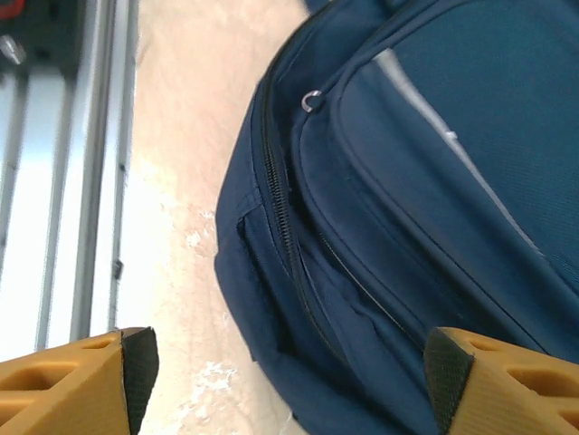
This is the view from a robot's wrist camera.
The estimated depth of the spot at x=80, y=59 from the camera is 0.236 meters.
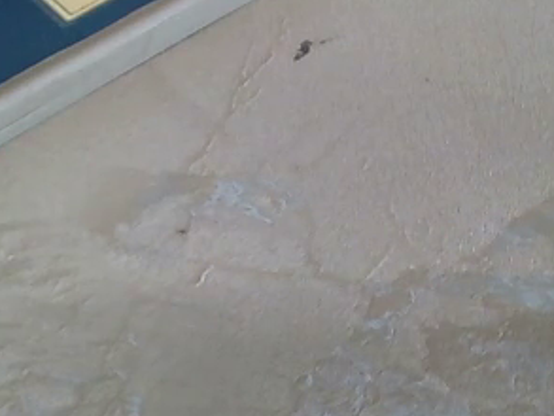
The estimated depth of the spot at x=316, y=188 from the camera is 0.186 meters.
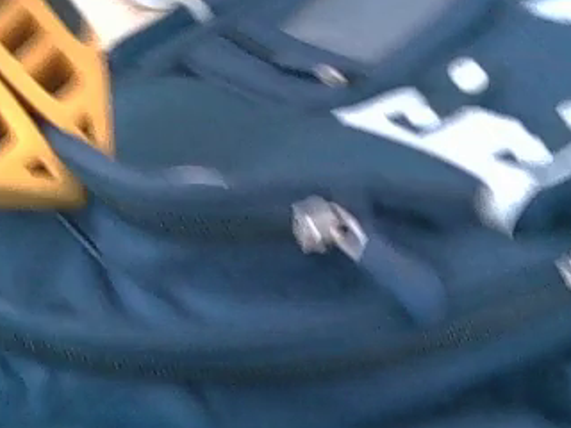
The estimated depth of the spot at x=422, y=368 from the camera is 0.205 meters.
